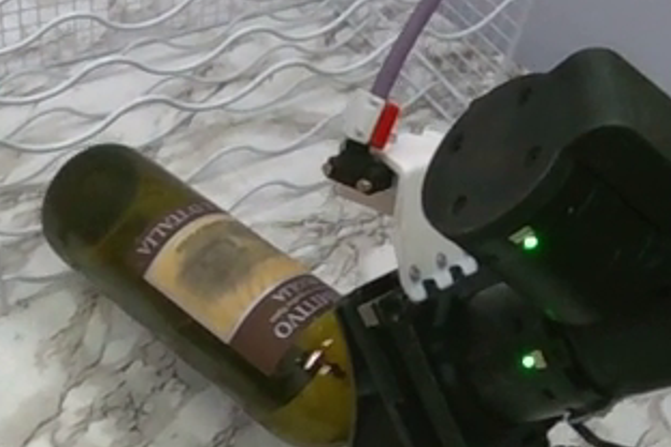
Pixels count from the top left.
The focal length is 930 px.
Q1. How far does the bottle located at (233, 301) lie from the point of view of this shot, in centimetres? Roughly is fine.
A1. That's 43 cm.

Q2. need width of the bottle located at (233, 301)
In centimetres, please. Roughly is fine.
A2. I'd say 7 cm.

